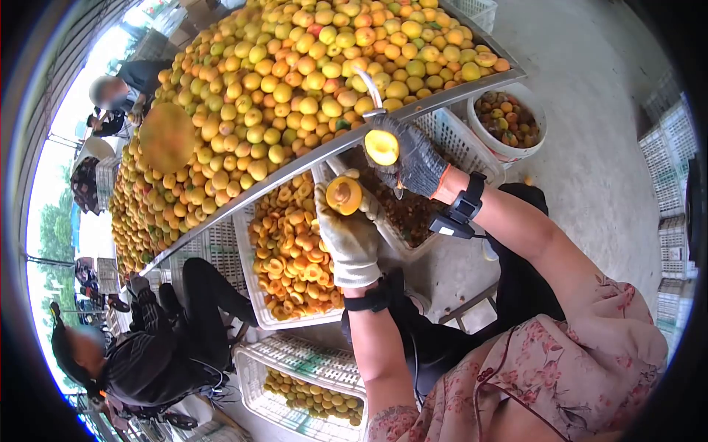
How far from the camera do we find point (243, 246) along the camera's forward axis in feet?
2.243

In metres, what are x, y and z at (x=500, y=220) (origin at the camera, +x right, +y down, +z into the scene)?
(0.190, 0.014, 0.261)

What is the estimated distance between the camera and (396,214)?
76.2 centimetres

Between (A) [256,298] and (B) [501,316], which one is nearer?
(B) [501,316]

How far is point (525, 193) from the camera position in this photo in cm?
33.9

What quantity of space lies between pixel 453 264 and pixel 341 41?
0.744m

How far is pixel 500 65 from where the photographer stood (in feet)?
1.117

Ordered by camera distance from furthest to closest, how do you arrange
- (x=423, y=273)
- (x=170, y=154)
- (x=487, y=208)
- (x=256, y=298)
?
(x=423, y=273), (x=256, y=298), (x=170, y=154), (x=487, y=208)

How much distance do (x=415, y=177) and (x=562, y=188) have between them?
779 mm

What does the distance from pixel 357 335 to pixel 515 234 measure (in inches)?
10.56

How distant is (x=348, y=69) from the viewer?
1.364 feet

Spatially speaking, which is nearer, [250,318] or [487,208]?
[487,208]

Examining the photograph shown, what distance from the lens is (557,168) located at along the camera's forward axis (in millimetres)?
613

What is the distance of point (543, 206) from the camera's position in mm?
319

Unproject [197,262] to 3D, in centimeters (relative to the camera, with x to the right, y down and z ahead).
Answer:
(-57.5, 18.5, 64.3)

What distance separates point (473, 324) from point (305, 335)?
683 mm

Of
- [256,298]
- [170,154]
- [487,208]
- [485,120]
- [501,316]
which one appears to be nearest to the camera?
[487,208]

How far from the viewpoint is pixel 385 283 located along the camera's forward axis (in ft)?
1.109

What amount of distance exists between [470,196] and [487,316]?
653mm

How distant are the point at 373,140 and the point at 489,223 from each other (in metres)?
0.191

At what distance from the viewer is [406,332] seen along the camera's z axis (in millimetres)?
351

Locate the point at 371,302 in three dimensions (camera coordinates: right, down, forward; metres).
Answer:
(0.017, 0.130, 0.300)

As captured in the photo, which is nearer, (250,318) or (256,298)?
(256,298)
